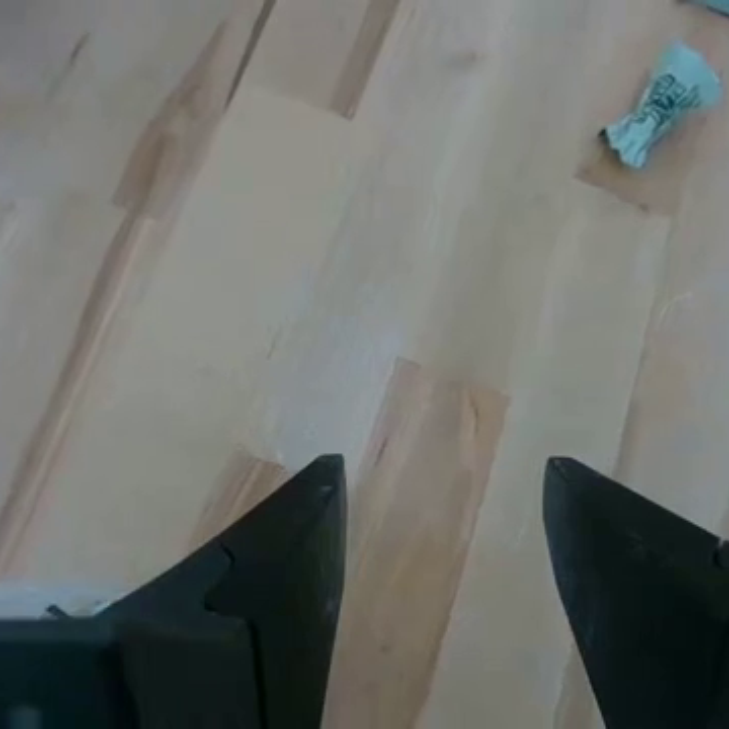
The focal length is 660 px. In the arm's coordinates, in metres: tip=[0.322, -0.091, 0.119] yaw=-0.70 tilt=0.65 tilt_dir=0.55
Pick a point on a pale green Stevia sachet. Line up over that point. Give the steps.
Pale green Stevia sachet: at (681, 90)
Going straight down, the gripper lands at: (342, 516)
Offset right in the image ≈ 0.128 m
Offset up in the image ≈ 0.164 m
Image right, in the arm's axes = (cos(yaw), sin(yaw)) = (cos(-0.70), sin(-0.70)) = (0.765, -0.644)
Image up, in the arm's axes = (-sin(yaw), cos(yaw)) = (0.644, 0.765)
Move = offset right · image right + offset up · image up = 0.128 · (0.765, -0.644) + 0.164 · (0.644, 0.765) = (0.204, 0.043) m
Goal = tip + move = (0.322, -0.091) + (0.204, 0.043) = (0.526, -0.048) m
Length of the move = √(0.204² + 0.043²) = 0.208 m
Lined up before moving (within 0.02 m)? 0.208 ≥ 0.02, so no
